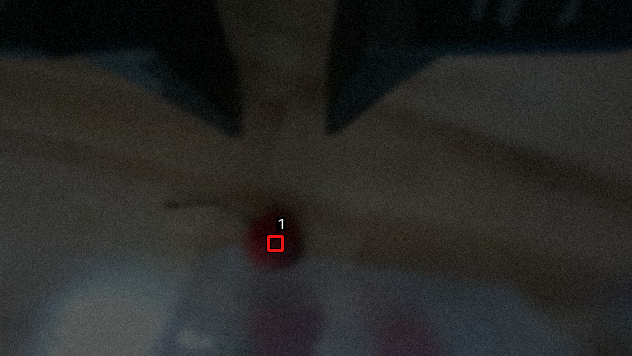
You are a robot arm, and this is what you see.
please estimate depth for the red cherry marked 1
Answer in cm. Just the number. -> 12.7
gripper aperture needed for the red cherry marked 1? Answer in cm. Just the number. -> 2.4
